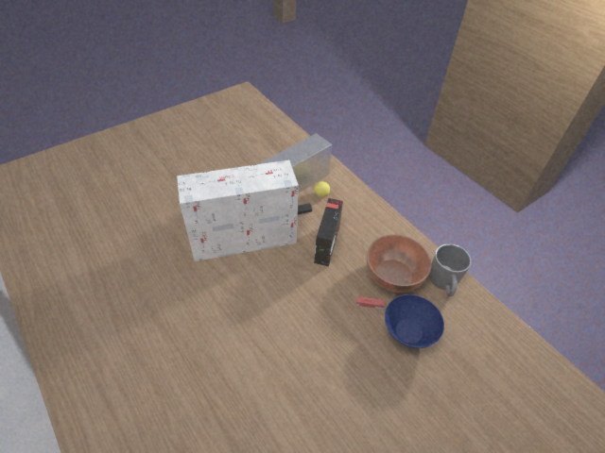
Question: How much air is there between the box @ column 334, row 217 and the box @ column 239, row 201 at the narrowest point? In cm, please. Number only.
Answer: 5.6

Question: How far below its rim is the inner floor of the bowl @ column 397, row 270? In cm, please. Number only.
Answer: 5.9

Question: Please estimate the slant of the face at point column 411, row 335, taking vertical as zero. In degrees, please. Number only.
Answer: 90

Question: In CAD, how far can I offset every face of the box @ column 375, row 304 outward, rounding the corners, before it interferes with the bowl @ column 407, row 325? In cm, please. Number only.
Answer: 2.6

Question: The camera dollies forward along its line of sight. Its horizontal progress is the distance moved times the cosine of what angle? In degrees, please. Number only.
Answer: 49

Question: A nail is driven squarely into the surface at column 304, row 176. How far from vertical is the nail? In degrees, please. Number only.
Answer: 90

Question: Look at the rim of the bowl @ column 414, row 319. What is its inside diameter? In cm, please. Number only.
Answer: 11.9

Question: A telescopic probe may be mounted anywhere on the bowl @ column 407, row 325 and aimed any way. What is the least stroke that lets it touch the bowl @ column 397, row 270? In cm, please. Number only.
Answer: 1.6

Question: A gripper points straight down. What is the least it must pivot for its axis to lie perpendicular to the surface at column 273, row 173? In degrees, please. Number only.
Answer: 0

